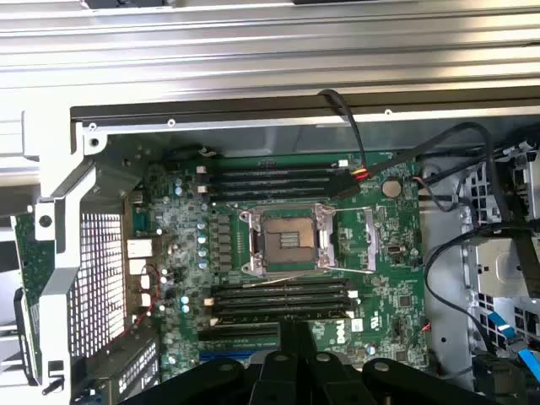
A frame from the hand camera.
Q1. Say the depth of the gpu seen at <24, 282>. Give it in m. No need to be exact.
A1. approximately 0.28 m

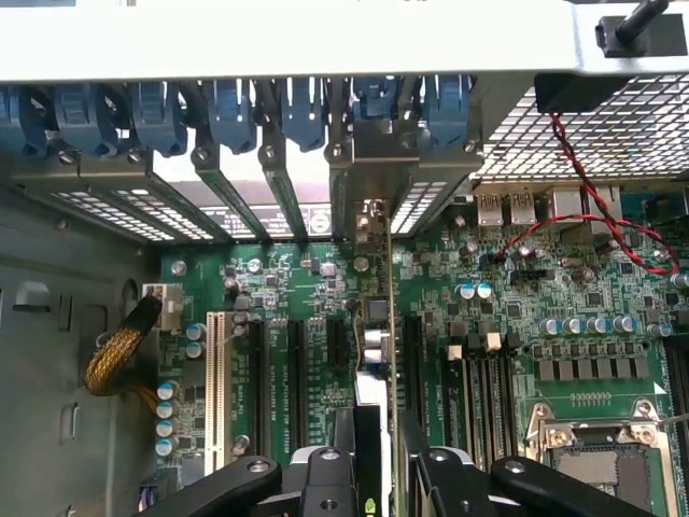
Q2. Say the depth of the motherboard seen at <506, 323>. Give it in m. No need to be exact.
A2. approximately 0.23 m

